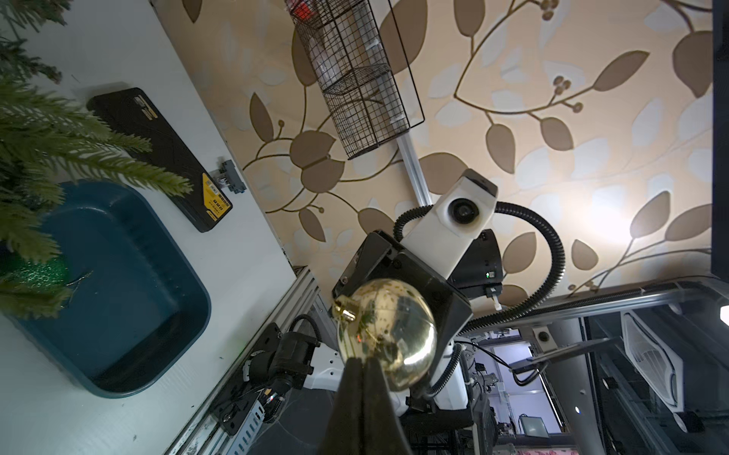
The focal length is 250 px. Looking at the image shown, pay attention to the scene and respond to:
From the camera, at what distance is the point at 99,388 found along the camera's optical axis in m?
0.276

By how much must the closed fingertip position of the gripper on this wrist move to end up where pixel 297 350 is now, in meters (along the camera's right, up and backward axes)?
(-0.123, -0.164, -0.377)

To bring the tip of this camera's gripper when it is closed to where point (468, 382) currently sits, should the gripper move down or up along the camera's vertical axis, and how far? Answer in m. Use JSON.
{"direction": "down", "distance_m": 0.191}

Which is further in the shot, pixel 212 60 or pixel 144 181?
pixel 212 60

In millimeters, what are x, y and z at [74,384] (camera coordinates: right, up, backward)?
(-347, -177, -304)

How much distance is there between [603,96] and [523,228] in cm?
27.5

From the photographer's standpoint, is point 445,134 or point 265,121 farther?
point 265,121

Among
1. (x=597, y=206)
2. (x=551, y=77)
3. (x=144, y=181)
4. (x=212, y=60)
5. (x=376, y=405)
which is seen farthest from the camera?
(x=212, y=60)

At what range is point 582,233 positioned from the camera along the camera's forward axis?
1.898ft

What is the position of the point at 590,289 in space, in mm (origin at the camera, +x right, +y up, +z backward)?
(559, -143, -622)

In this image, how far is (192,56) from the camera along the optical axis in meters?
0.631

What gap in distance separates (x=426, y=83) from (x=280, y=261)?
538 millimetres

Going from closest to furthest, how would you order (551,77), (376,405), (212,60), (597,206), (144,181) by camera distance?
(376,405) → (144,181) → (551,77) → (597,206) → (212,60)

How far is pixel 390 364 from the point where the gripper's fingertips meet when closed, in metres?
0.040

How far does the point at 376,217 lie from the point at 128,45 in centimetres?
59.3

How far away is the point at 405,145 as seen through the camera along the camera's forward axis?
1.864ft

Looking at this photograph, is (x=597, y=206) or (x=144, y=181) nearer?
(x=144, y=181)

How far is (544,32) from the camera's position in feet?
1.537

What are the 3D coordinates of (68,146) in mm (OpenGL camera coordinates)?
(-156, 40, -134)

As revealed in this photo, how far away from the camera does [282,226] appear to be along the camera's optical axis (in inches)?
30.07

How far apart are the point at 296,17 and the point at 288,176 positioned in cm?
34.8

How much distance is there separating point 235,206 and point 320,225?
22.9 centimetres

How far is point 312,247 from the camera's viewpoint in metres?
0.770

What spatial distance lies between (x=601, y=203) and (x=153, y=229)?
2.783ft

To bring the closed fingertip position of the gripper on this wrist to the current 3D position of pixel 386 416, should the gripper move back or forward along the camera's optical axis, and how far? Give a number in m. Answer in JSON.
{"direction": "back", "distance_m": 0.029}

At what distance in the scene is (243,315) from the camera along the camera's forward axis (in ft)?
1.775

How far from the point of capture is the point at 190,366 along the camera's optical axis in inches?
16.61
